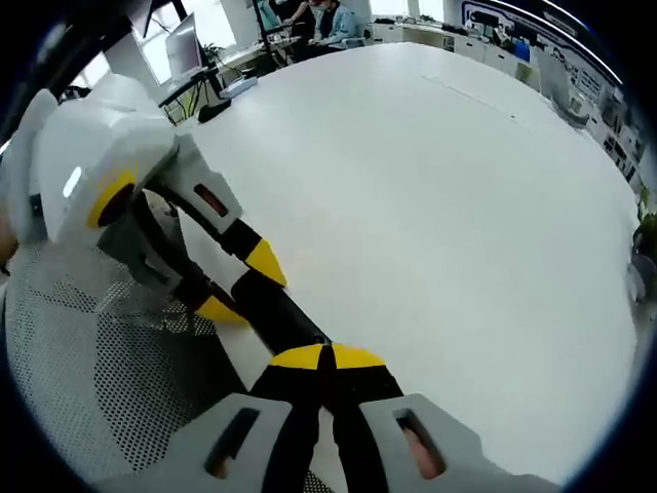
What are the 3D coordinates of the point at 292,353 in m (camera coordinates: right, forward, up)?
(-0.017, 0.094, -0.051)

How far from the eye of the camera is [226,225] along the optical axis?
12.8 centimetres

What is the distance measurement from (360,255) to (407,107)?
278 mm

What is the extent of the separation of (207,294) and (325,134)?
0.826 feet

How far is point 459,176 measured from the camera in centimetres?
20.3

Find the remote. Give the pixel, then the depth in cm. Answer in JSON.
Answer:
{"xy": [275, 313], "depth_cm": 16.3}

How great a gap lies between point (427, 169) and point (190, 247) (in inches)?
11.47

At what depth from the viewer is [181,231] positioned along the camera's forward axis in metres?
0.245

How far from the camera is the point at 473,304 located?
0.143 m

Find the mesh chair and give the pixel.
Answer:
(113, 390)

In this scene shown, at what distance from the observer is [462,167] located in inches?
8.20

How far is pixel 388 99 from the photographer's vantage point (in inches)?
12.09

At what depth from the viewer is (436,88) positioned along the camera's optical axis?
0.317 m

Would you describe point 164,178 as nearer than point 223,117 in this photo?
Yes

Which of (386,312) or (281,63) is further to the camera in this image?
(281,63)

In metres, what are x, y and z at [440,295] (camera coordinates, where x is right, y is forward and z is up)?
(0.091, 0.153, -0.039)

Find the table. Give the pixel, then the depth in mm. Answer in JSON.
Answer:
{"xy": [441, 205], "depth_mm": 190}

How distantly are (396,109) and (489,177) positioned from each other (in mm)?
183

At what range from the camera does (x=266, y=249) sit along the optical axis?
0.152 meters

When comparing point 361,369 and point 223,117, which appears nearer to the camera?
point 361,369
